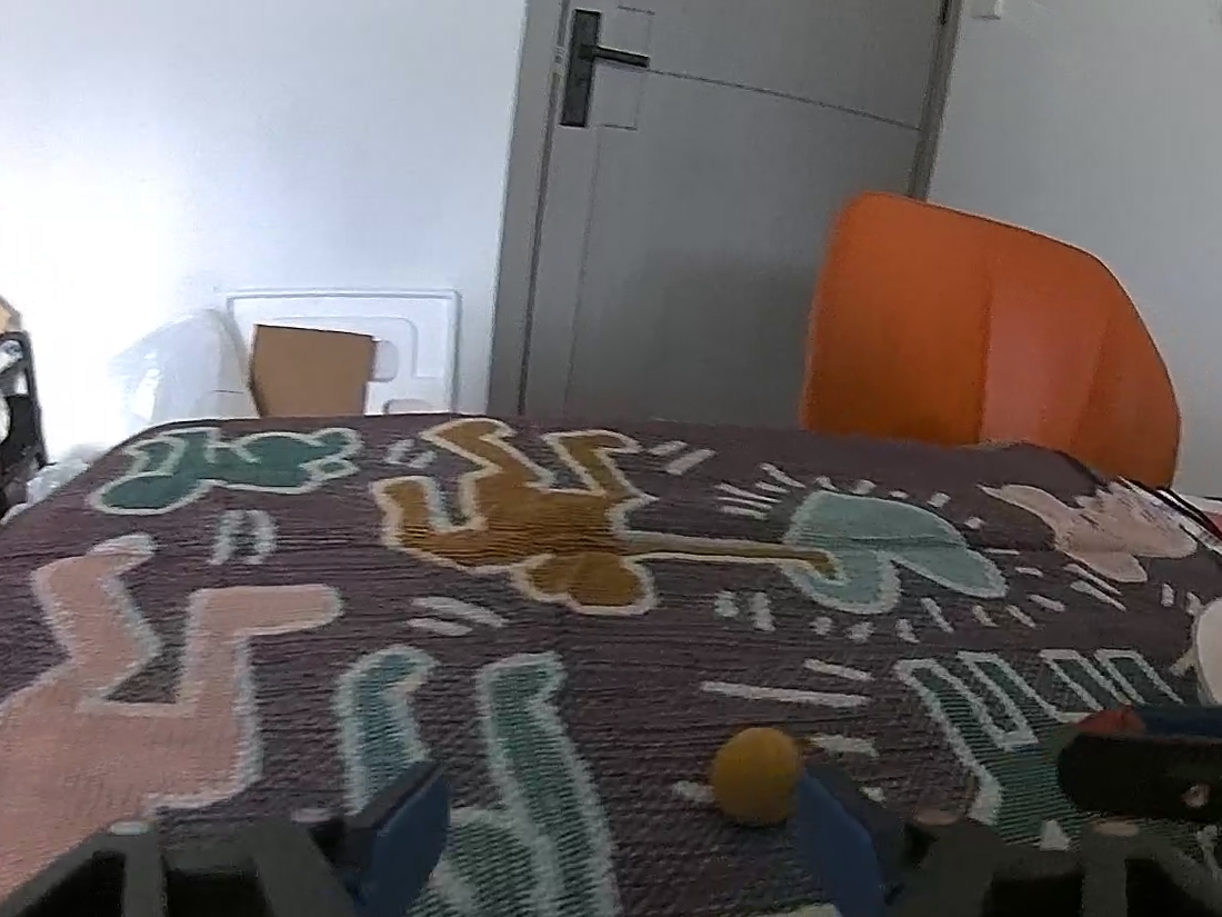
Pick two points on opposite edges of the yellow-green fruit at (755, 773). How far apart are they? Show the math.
True span: about 2.7 cm
Edges: (755, 728), (755, 825)
Span in pixels = 825 - 728 = 97 px
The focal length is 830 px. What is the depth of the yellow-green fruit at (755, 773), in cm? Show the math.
Distance = focal length * true span / span in pixels = 830 * 2.7 / 97 = 23.1 cm
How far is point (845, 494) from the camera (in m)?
0.422
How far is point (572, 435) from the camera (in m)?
0.438
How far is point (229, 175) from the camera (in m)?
1.303
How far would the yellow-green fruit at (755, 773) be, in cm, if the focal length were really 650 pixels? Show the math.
Distance = focal length * true span / span in pixels = 650 * 2.7 / 97 = 18.1 cm
